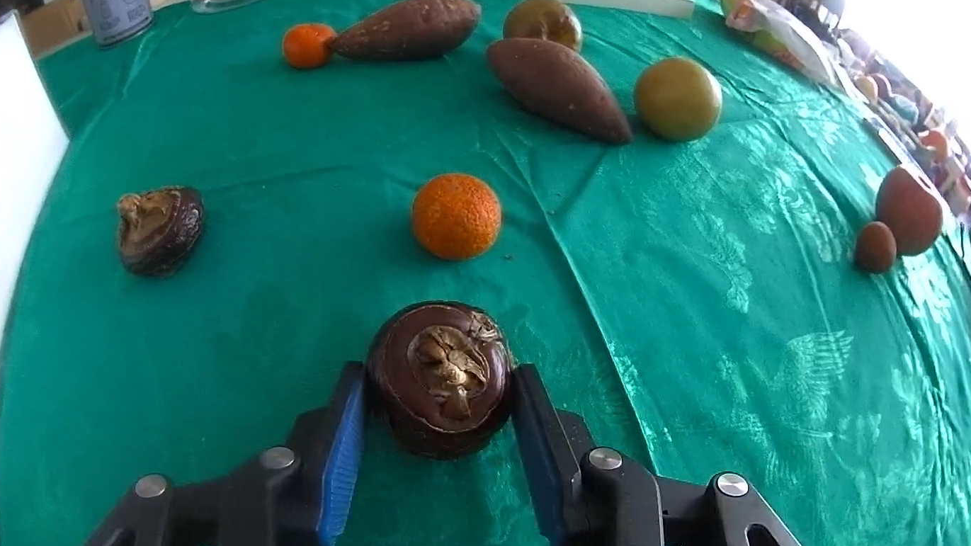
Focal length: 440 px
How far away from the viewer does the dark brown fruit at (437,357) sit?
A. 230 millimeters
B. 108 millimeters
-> B
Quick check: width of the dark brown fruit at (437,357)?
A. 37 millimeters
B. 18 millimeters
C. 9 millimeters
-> A
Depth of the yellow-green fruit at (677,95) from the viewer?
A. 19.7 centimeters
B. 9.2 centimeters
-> A
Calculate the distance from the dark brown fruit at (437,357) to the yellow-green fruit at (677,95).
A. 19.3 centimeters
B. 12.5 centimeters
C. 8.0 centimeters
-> A
